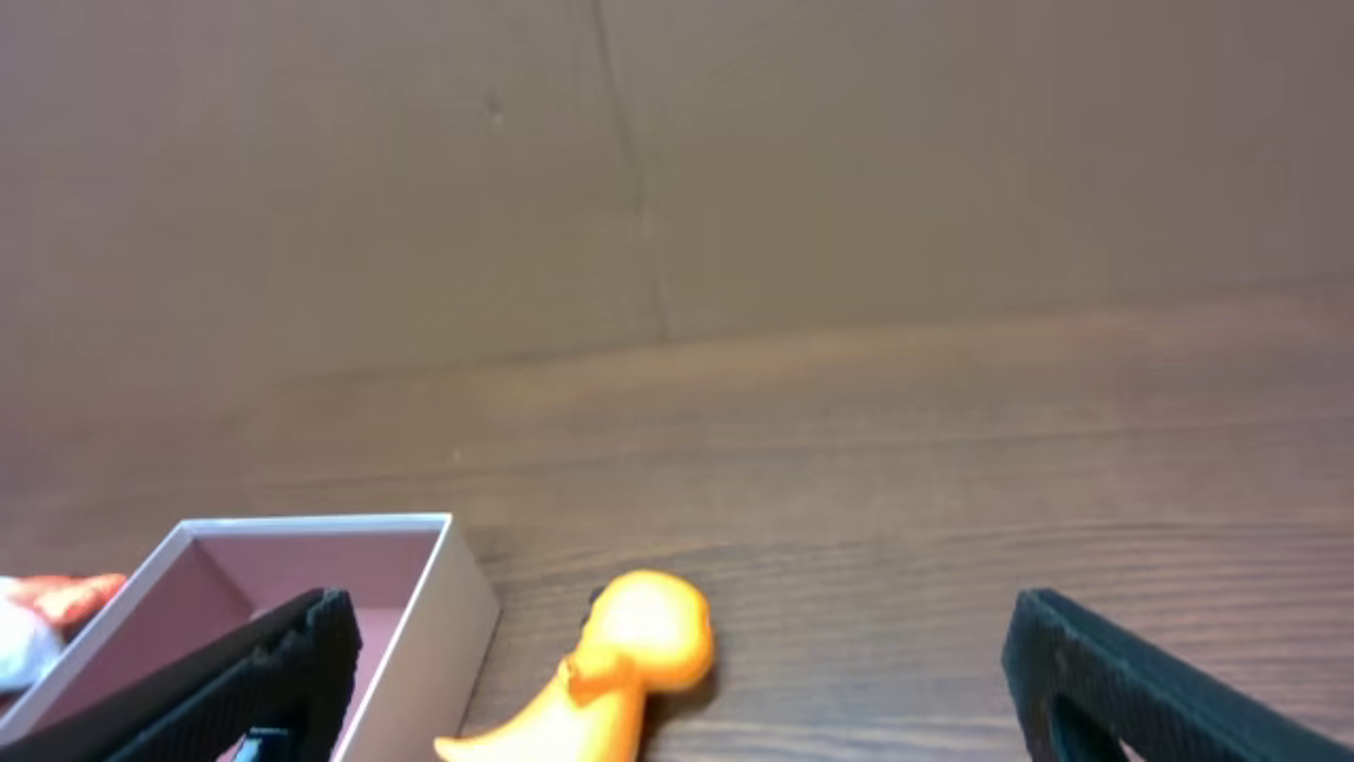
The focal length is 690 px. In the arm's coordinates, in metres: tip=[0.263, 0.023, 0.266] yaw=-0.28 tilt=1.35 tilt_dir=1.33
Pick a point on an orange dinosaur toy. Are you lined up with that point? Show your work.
Orange dinosaur toy: pixel (642, 655)
Spot straight below the gripper: below the image
Error right in the image ~ -0.055 m
Error up in the image ~ 0.140 m
Image right, in the arm's axes = (cos(yaw), sin(yaw)) = (cos(-0.28), sin(-0.28)) = (0.961, -0.276)
Image up, in the arm's axes = (-sin(yaw), cos(yaw)) = (0.276, 0.961)
Move = error right * image right + error up * image up = -0.055 * (0.961, -0.276) + 0.140 * (0.276, 0.961) = (-0.014, 0.150) m
Target = tip + move = (0.263, 0.023) + (-0.014, 0.150) = (0.249, 0.173) m
Length of the move = sqrt((-0.014)**2 + 0.150**2) = 0.151 m
Lined up (within 0.02 m)? 0.151 >= 0.02, so no
